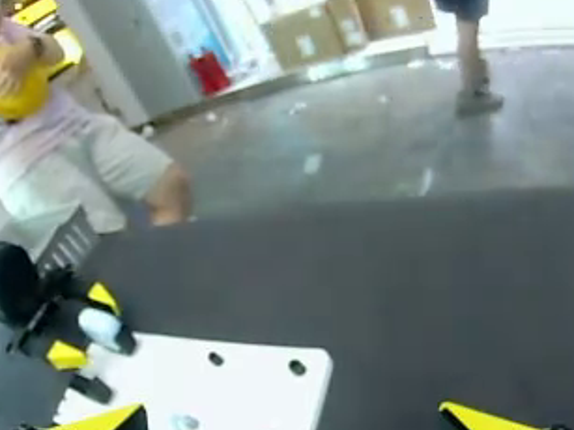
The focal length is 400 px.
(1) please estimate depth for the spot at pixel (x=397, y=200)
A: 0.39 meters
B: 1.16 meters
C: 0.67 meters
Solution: A
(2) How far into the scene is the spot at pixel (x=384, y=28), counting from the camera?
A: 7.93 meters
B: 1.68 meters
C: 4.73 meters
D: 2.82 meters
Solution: D
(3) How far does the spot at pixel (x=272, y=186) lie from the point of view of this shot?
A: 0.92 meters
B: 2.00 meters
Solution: B
